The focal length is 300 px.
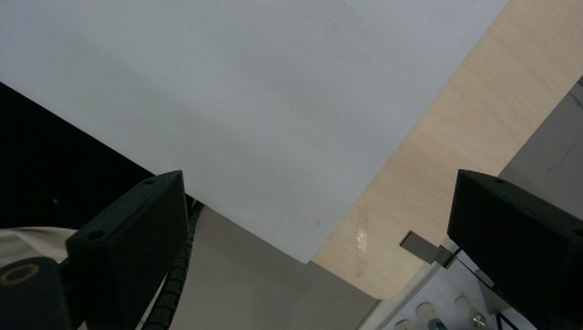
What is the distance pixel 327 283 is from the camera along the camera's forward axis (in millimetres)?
1256

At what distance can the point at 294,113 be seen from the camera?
0.31 m

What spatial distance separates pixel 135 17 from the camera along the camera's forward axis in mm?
285

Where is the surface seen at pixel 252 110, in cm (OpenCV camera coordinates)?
(-4.0, -5.6, 30.8)

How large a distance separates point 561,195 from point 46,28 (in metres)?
1.61

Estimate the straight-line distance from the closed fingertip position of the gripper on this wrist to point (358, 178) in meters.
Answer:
0.23

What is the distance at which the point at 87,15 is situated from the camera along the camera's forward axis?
284mm

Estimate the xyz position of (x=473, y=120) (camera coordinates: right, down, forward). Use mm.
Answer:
(208, -51, 339)

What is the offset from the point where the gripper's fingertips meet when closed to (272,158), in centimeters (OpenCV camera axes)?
(-2.8, -1.3, 20.7)

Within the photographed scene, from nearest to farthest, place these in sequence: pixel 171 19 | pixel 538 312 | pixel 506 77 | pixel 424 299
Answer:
pixel 538 312 < pixel 171 19 < pixel 506 77 < pixel 424 299

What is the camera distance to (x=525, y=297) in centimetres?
7.2

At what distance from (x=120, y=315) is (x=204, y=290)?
1.31 m

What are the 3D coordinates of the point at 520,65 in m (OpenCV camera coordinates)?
(0.254, -0.110, 0.328)

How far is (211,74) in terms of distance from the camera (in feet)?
0.98

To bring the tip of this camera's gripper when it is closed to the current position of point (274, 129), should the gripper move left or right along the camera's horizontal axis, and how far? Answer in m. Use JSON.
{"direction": "left", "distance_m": 0.026}

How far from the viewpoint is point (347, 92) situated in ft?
1.01

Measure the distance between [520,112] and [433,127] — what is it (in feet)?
0.33

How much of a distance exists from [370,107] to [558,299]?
0.862 ft

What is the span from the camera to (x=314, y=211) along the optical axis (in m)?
0.34

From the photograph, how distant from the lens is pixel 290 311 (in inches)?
50.10

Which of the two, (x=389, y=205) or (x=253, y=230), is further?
(x=389, y=205)

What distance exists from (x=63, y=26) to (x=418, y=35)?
34.6 centimetres

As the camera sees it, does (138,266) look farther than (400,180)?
No

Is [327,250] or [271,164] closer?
[271,164]

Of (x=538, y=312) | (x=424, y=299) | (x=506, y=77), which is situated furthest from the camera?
(x=424, y=299)

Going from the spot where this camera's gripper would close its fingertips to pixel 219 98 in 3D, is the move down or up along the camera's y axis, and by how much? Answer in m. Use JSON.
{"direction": "up", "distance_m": 0.074}

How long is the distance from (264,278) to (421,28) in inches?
44.99
